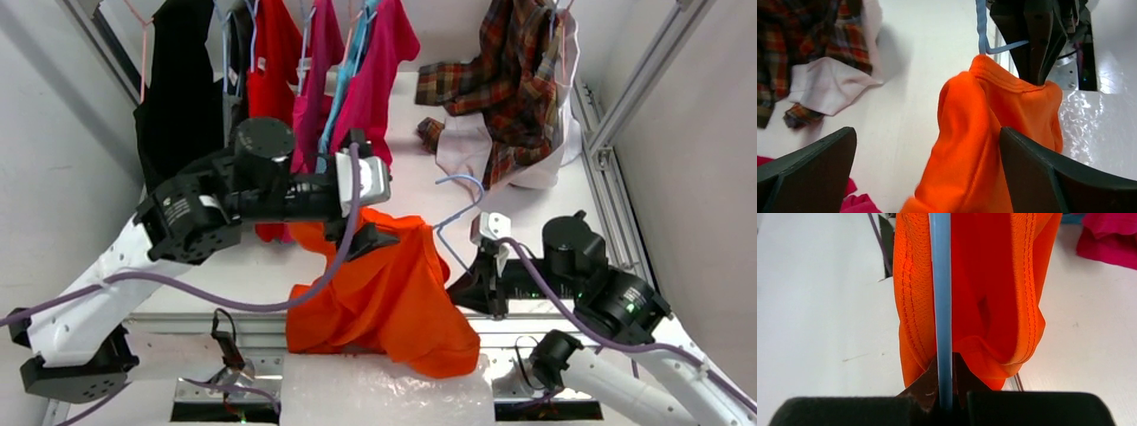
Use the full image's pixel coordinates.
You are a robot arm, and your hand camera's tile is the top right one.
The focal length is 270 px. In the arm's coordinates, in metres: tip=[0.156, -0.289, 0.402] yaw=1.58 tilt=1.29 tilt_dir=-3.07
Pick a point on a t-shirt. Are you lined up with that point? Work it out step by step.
T-shirt: at (989, 155)
Where the gripper would land if lowered vertically: (981, 190)
Error right in the picture ≈ 0.034 m
Error up in the picture ≈ -0.014 m (as if seen from straight overhead; perspective puts the point's pixel above the landing spot)
Picture right, in the arm's axes = (cos(yaw), sin(yaw)) = (cos(1.58), sin(1.58)) = (-0.009, 1.000)
Picture up, in the arm's axes = (-sin(yaw), cos(yaw)) = (-1.000, -0.009)
Move = error right × picture right + error up × picture up = 0.034 × (-0.009, 1.000) + (-0.014) × (-1.000, -0.009) = (0.014, 0.034) m
New position = tip + move = (0.156, -0.289) + (0.014, 0.034) = (0.170, -0.255) m
Length of the move = √(0.014² + 0.034²) = 0.037 m
Lined up (within 0.02 m)? 0.037 ≥ 0.02, so no
